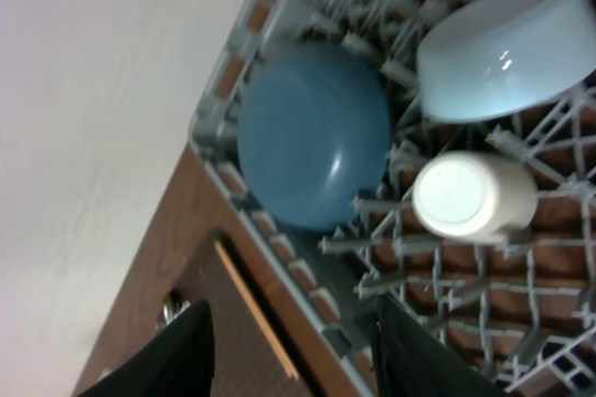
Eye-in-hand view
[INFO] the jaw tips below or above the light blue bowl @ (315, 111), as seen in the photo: Below.
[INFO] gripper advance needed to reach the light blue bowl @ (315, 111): 25.0 centimeters.
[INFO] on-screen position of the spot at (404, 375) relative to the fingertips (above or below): Below.
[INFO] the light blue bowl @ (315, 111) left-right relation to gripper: Right.
